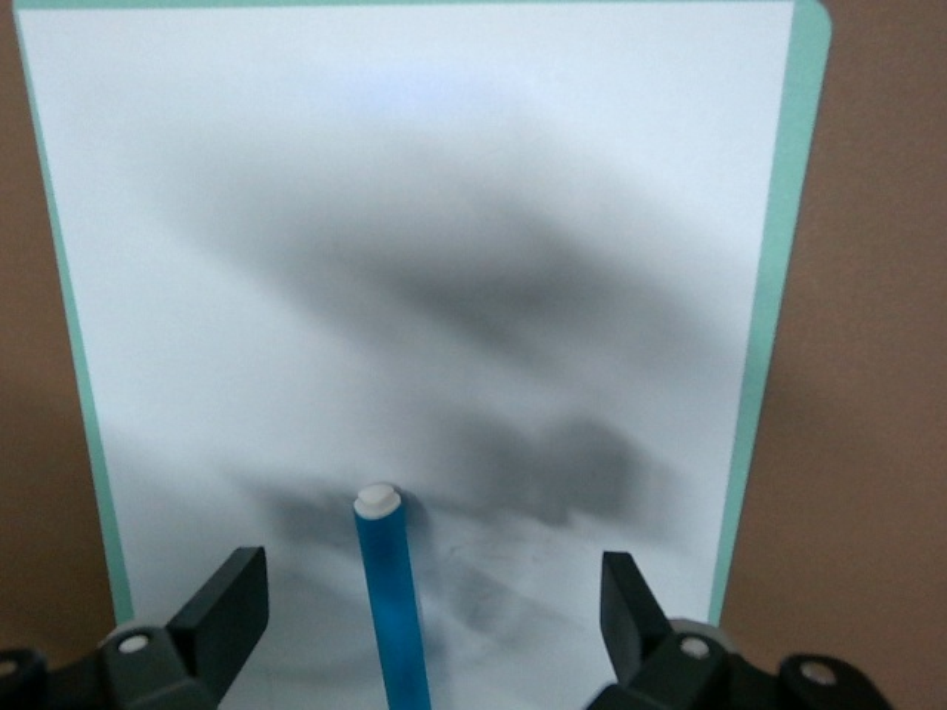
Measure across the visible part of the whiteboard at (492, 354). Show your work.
Actual span ≈ 22.3 cm
Edge pixels: (74, 354), (768, 354)
Apparent span = 768 - 74 = 694 px
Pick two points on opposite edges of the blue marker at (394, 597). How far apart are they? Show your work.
Actual span ≈ 1.5 cm
Edge pixels: (370, 601), (415, 595)
Apparent span = √((415 - 370)² + (601 - 595)²) = 45 px
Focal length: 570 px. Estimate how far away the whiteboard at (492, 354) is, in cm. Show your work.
Depth = focal length · actual span / apparent span = 570 · 22.3 / 694 = 18.3 cm
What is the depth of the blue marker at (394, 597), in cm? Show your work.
Depth = focal length · actual span / apparent span = 570 · 1.5 / 45 = 19.0 cm
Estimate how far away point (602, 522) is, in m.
0.193
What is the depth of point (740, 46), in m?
0.153
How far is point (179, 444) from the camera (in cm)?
19.4
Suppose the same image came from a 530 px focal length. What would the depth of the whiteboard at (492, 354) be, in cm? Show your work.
Depth = focal length · actual span / apparent span = 530 · 22.3 / 694 = 17.0 cm
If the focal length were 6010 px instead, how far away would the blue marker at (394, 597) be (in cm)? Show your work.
Depth = focal length · actual span / apparent span = 6010 · 1.5 / 45 = 200.3 cm
